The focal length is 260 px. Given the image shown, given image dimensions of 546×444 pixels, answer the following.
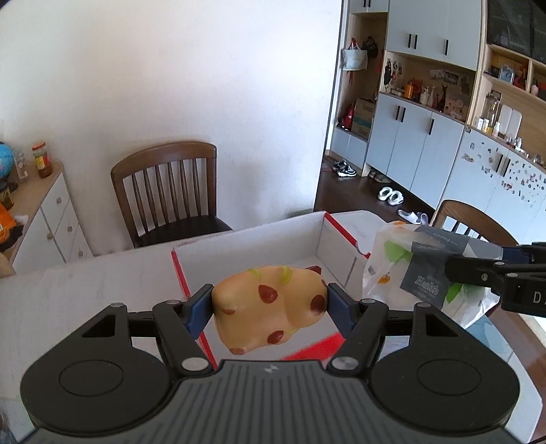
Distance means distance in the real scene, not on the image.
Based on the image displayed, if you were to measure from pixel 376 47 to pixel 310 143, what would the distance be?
2167 millimetres

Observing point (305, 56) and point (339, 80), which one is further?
point (339, 80)

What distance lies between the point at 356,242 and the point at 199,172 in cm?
85.0

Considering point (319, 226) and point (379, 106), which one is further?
point (379, 106)

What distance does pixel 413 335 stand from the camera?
0.068 m

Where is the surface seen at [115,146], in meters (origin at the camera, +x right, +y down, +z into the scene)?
(-0.629, -0.331, 0.869)

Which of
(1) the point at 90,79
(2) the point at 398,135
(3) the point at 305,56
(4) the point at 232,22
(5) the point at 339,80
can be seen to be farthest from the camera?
(5) the point at 339,80

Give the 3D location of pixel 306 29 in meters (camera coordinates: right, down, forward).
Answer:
(0.166, -0.885, 0.886)

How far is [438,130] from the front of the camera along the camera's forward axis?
1.667m

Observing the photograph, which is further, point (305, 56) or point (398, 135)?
point (398, 135)

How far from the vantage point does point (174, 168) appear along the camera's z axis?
3.330ft

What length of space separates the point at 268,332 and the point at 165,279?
37.2 centimetres

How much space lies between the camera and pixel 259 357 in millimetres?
331

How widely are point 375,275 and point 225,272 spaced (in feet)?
0.946

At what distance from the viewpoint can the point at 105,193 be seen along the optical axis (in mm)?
955

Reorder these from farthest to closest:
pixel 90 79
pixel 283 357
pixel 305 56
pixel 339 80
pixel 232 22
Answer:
pixel 339 80 → pixel 305 56 → pixel 232 22 → pixel 90 79 → pixel 283 357

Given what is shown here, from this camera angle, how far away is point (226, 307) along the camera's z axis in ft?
0.396

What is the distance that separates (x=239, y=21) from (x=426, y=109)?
5.730 ft

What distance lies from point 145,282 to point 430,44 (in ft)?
8.083

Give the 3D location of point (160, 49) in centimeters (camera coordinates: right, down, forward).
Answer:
(-41.0, -67.0, 72.7)

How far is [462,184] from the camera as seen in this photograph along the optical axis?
5.213 ft

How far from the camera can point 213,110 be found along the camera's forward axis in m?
0.975

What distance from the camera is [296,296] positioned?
13.2cm
